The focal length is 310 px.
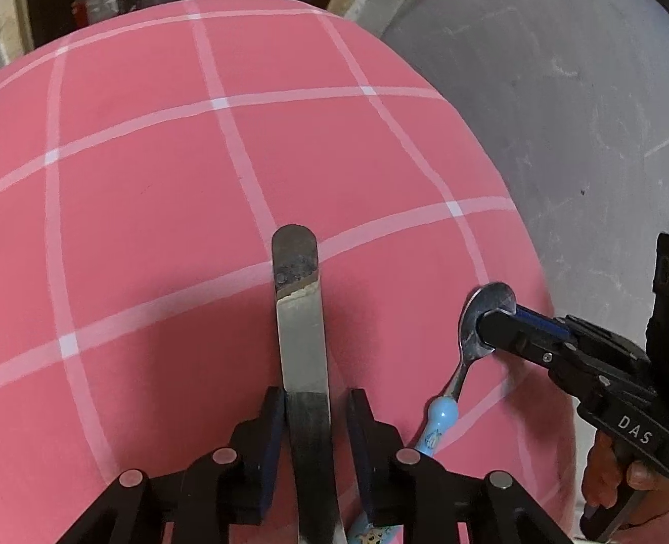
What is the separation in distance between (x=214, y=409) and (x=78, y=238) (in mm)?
103

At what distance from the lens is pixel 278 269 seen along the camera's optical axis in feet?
0.433

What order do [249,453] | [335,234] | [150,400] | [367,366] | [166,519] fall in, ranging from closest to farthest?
[166,519] → [249,453] → [150,400] → [367,366] → [335,234]

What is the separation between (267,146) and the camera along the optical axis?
160mm

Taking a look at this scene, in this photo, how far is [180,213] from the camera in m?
0.132

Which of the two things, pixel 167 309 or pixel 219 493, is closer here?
pixel 219 493

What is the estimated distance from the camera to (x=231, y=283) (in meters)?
0.130

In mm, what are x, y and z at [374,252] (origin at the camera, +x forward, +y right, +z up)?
(149, 19, 9)

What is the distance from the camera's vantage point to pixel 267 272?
0.137m

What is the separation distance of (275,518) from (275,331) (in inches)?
3.15

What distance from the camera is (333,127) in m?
0.179

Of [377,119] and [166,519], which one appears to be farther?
[377,119]

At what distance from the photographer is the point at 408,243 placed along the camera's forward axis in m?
0.154

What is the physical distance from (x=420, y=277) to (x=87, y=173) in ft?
0.591

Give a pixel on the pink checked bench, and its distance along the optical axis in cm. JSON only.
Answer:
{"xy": [144, 229], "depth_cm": 12.3}

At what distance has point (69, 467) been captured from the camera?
0.241 feet

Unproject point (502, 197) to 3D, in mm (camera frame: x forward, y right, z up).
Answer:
(211, 129, 62)

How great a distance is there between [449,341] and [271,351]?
8.7 centimetres
